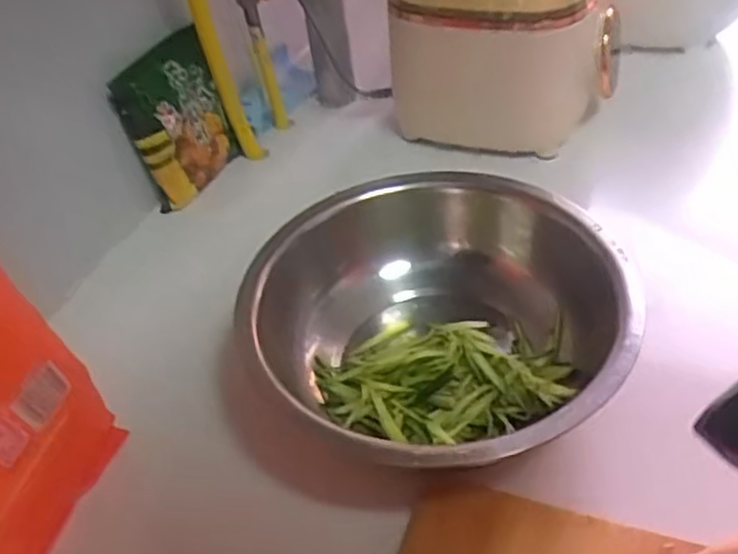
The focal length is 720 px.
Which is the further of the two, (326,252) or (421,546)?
(326,252)

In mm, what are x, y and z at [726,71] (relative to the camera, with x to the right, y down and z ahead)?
(467, -268, 946)

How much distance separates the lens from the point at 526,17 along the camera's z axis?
0.686 metres

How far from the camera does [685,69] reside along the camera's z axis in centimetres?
93.0

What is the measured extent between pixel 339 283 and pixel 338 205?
0.071m

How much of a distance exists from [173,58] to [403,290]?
1.028ft

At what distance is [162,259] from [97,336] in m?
0.097

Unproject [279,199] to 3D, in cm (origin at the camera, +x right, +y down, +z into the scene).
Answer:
(-10.2, -8.8, 81.8)

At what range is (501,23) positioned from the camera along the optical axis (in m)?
0.690

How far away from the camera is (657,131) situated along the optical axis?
38.03 inches

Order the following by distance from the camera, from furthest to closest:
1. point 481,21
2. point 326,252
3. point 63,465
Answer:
point 481,21
point 326,252
point 63,465

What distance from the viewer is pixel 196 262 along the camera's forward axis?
0.743 metres

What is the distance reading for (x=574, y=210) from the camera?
56.3 cm

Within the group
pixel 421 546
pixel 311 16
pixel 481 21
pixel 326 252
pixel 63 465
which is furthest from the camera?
pixel 311 16

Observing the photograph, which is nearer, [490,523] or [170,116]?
[490,523]

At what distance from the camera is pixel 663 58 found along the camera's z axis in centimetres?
91.6

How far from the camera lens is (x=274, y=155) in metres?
0.846

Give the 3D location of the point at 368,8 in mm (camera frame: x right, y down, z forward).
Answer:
(-1, -454, 1221)

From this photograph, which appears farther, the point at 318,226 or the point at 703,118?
the point at 703,118

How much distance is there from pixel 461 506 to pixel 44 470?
0.270m

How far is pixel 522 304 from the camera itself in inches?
24.22

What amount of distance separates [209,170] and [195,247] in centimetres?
9.0

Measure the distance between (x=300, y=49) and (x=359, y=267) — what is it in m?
0.556
